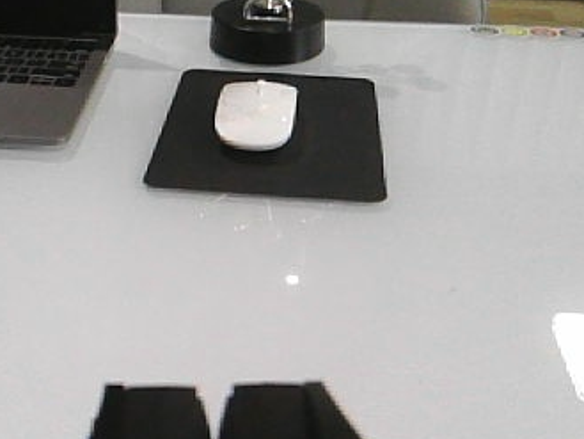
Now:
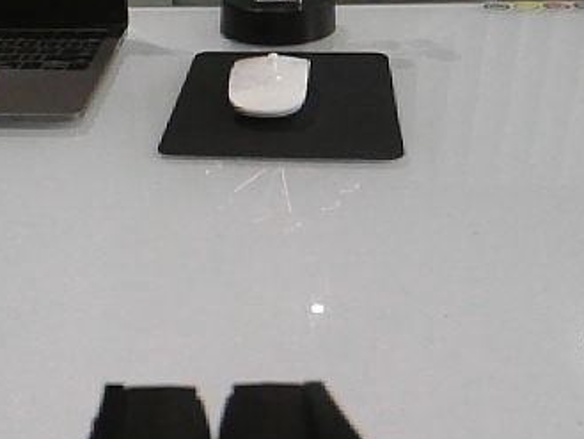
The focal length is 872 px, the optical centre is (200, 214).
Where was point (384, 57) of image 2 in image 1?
[370, 84]
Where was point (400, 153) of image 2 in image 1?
[383, 193]
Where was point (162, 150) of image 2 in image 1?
[148, 181]
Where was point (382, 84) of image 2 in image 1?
[368, 114]
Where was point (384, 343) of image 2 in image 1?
[359, 409]
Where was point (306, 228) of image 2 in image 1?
[287, 276]
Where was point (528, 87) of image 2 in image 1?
[510, 125]
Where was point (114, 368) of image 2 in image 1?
hidden
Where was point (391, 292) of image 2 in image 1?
[368, 352]
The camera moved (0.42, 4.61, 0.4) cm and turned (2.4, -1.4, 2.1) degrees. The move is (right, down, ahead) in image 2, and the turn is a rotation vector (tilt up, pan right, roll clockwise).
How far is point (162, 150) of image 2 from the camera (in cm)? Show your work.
Same point in image 1: (148, 181)
Lens distortion: small
Without the rotation = (148, 181) rotated by (-2.4, 1.4, -2.1) degrees = (169, 219)
Parallax in y = 219 - 150 = 69 px
Pixels from centre = 219 - 214 = 5 px
Depth = (focal length × move down - pixels from centre × move ahead) / parallax = (872 × 4.61 - 5 × 0.4) / 69 = (4019.92 - 2) / 69 = 4017.92 / 69 = 58.2 cm
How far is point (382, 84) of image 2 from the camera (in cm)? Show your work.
Same point in image 1: (368, 114)
Lens distortion: small
Without the rotation = (368, 114) rotated by (-2.4, 1.4, -2.1) degrees = (386, 144)
Parallax in y = 144 - 84 = 60 px
Pixels from centre = 144 - 214 = -70 px
Depth = (focal length × move down - pixels from centre × move ahead) / parallax = (872 × 4.61 - (-70) × 0.4) / 60 = (4019.92 - (-28)) / 60 = 4047.92 / 60 = 67.5 cm
